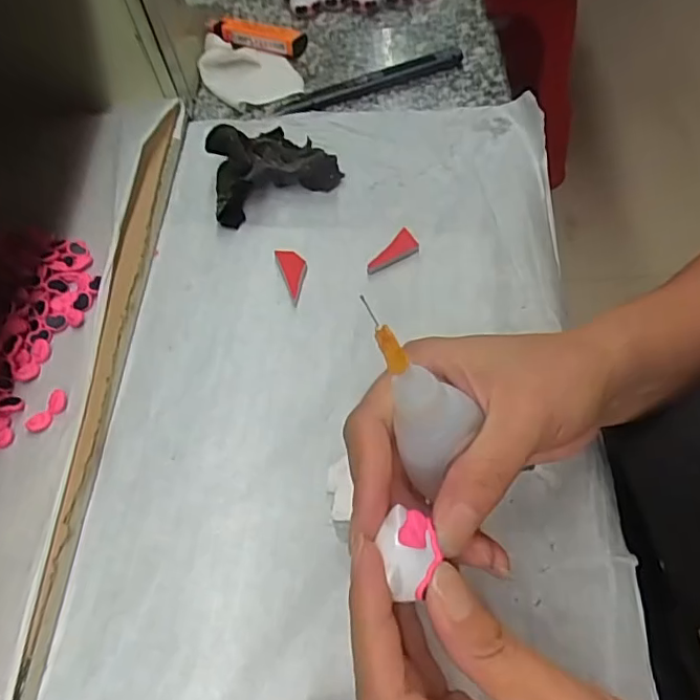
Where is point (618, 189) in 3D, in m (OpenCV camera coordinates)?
(0.655, -0.392, 1.462)

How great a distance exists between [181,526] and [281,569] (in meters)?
0.052

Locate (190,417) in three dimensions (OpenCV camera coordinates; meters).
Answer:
(-0.081, 0.034, 0.306)

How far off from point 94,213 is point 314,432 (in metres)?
0.207

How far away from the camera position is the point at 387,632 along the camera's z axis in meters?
0.158

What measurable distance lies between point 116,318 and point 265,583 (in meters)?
0.164

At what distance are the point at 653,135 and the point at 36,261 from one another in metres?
1.467

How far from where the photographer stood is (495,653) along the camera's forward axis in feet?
0.542

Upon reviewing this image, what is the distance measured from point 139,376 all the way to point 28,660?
138 millimetres

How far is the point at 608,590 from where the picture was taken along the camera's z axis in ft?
0.811

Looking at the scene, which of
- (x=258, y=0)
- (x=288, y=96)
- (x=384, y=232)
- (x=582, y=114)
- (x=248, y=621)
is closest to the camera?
(x=248, y=621)

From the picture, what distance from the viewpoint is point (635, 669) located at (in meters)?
0.236

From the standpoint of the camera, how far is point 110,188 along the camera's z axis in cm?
37.4

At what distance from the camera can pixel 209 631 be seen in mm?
251

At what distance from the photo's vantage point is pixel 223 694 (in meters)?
0.237

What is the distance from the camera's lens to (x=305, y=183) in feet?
1.269

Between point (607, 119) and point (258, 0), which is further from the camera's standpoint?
point (607, 119)

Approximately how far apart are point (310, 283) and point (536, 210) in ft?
0.480

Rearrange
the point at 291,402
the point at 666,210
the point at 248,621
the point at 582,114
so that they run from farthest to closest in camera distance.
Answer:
the point at 666,210
the point at 582,114
the point at 291,402
the point at 248,621

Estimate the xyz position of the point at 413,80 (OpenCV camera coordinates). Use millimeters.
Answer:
(46, -197, 438)

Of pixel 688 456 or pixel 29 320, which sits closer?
pixel 688 456

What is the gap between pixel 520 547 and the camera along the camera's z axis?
0.260m

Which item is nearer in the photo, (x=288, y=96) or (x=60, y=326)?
(x=60, y=326)
